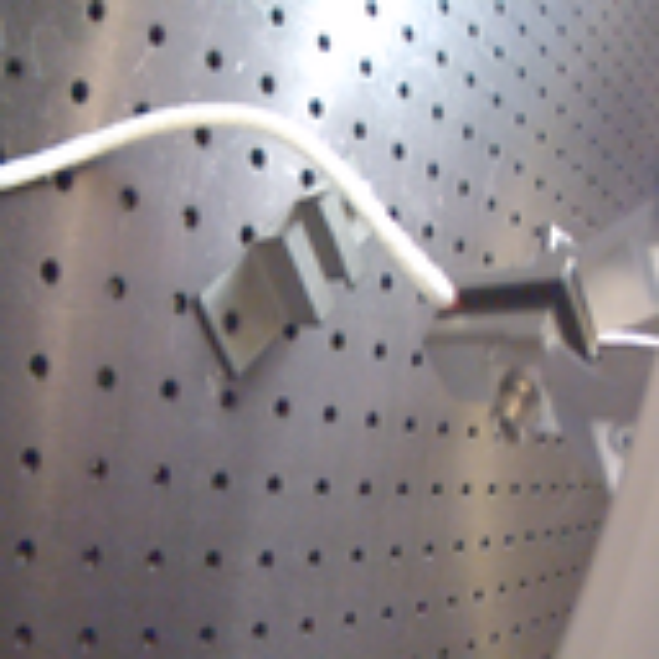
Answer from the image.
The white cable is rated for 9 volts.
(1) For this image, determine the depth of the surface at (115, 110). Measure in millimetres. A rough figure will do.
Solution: about 176 millimeters
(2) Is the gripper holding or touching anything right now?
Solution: It doesn't appear to be holding anything.
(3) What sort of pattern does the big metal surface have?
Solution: Rows of small dark holes
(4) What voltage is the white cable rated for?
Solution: 9 volts
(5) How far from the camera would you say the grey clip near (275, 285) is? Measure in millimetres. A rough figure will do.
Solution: about 211 millimeters
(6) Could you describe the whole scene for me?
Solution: A shiny metal surface covered in rows of small holes fills most of the view. A bent grey piece sits on it, and a white cable curves across to a dark and silvery fitting on the right. A pale, blurry shape fills the lower right corner.
